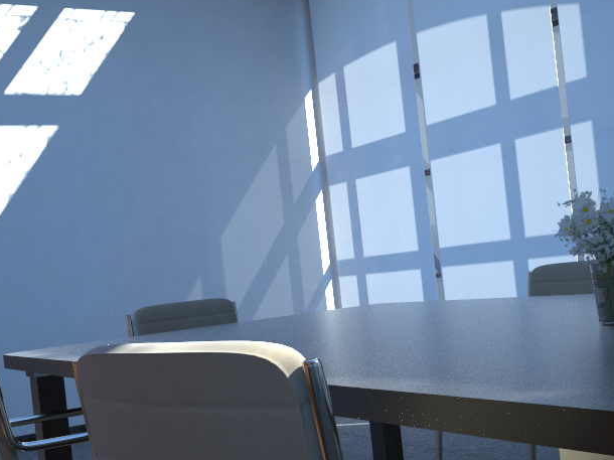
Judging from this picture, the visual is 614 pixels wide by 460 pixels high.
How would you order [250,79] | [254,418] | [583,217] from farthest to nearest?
[250,79] → [583,217] → [254,418]

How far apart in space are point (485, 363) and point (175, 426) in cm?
60

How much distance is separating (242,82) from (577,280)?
416cm

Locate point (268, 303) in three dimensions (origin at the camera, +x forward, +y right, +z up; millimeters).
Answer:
(7137, -312, -591)

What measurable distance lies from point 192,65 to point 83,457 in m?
3.13

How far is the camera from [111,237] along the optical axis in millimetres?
6485

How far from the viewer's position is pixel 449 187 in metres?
6.21

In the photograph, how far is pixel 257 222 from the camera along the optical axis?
715 centimetres

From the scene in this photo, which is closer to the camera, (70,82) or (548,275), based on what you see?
(548,275)

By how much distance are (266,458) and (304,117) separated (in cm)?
655

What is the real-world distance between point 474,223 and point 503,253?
32cm

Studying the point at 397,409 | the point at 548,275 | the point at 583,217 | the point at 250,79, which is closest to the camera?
the point at 397,409

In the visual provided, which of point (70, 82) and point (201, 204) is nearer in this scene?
point (70, 82)

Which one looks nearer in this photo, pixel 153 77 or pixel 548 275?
pixel 548 275

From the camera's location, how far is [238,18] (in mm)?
7244

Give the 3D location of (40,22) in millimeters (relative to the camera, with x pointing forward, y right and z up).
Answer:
(6368, -1893, 1472)

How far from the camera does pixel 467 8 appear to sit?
235 inches

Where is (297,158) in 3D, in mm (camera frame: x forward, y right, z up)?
(7417, -81, 589)

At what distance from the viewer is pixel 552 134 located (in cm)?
542

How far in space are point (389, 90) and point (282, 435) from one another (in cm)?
584

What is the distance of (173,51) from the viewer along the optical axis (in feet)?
22.7

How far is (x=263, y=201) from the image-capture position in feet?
23.6

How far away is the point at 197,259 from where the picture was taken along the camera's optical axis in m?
6.84
